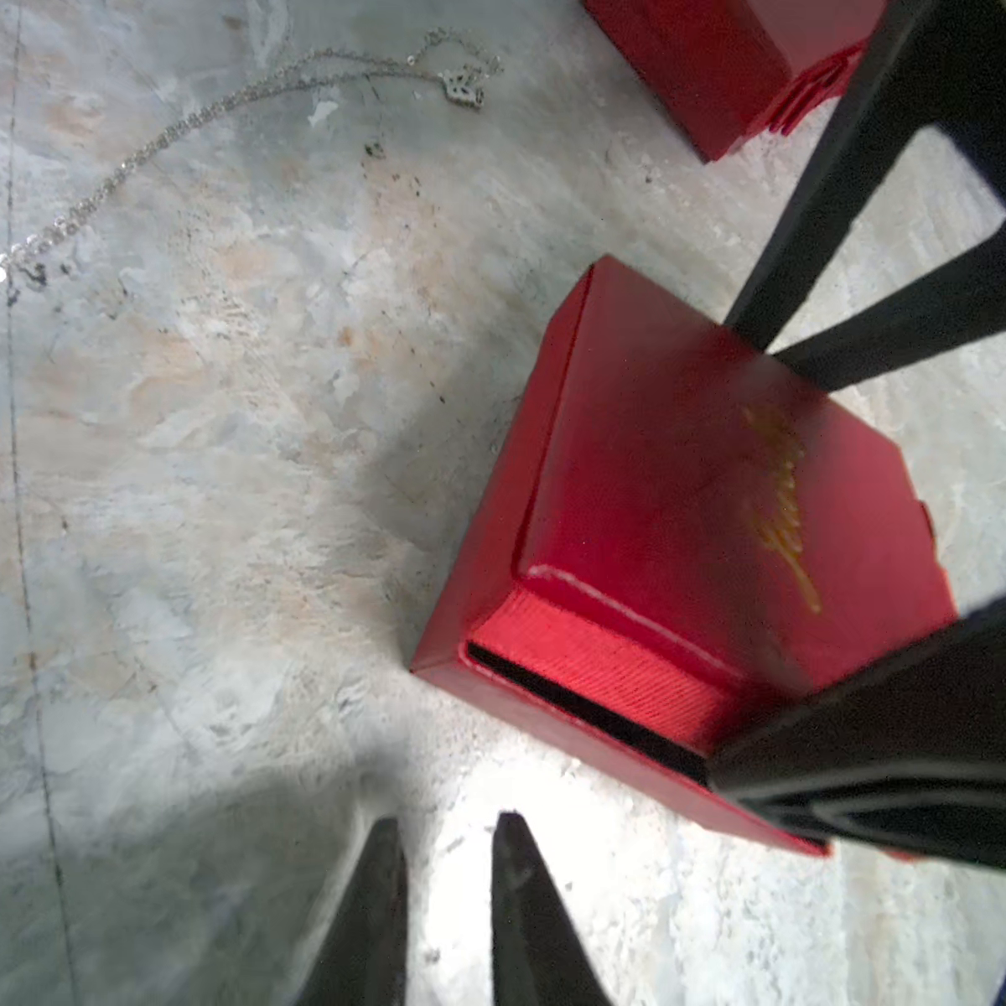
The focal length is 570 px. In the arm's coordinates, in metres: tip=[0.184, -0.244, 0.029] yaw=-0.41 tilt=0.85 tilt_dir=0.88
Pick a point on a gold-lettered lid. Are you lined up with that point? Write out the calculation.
Gold-lettered lid: pixel (681, 453)
Going straight down, the gripper lands at: (415, 814)
Error right in the picture ≈ 0.037 m
Error up in the picture ≈ 0.060 m
Picture right, in the arm's axes = (cos(yaw), sin(yaw)) = (cos(-0.41), sin(-0.41)) = (0.917, -0.399)
Picture up, in the arm's axes = (-sin(yaw), cos(yaw)) = (0.399, 0.917)
Move = error right × picture right + error up × picture up = 0.037 × (0.917, -0.399) + 0.060 × (0.399, 0.917) = (0.058, 0.040) m
Goal = tip + move = (0.184, -0.244) + (0.058, 0.040) = (0.242, -0.204) m
Length of the move = √(0.058² + 0.040²) = 0.070 m
Lined up (within 0.02 m)? 0.070 ≥ 0.02, so no
